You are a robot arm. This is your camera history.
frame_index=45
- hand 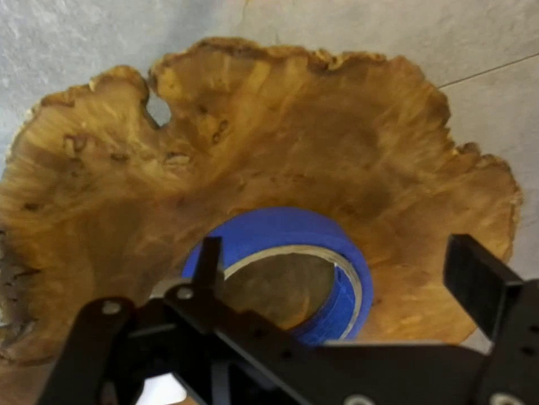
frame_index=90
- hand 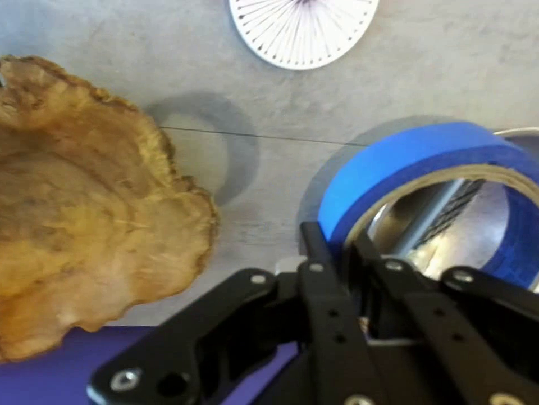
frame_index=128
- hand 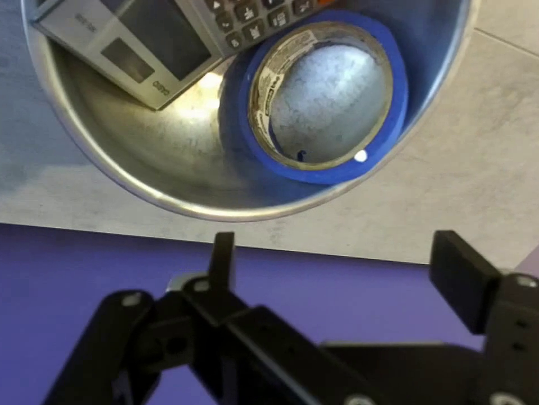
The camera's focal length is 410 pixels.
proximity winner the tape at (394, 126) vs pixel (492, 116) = tape at (394, 126)
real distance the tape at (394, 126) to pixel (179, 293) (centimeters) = 14
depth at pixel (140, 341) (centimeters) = 10
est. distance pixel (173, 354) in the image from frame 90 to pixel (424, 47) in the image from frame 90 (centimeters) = 31
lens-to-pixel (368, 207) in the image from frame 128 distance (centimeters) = 38
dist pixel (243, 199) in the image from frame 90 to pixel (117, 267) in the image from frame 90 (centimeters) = 12
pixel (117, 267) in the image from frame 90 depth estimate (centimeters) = 35
